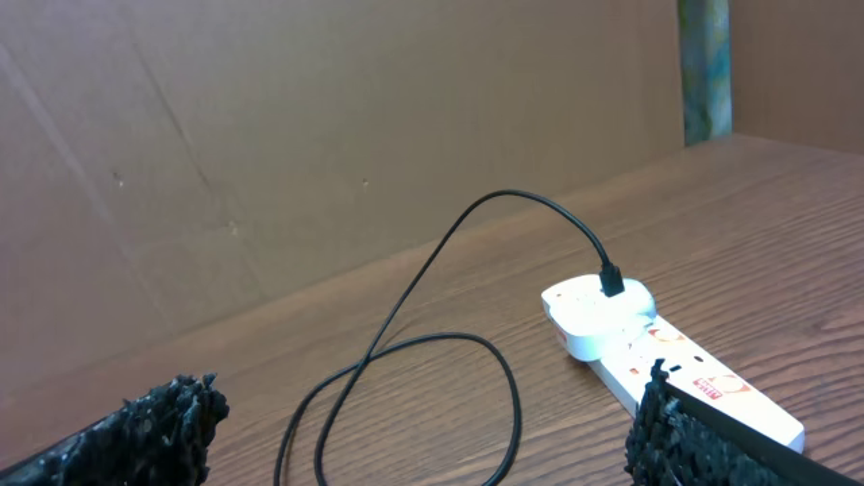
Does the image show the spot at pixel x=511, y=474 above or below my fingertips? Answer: below
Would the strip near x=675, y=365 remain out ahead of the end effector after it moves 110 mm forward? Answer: yes
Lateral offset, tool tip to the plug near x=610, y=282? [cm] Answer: right: 12.6 cm
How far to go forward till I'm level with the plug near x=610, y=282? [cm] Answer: ~19.5 cm
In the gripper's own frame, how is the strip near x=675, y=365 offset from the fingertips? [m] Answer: right: 0.159 m / down: 0.119 m / forward: 0.152 m
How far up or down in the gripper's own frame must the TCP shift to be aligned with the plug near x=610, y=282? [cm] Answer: down: 8.2 cm
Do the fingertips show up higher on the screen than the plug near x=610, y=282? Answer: no
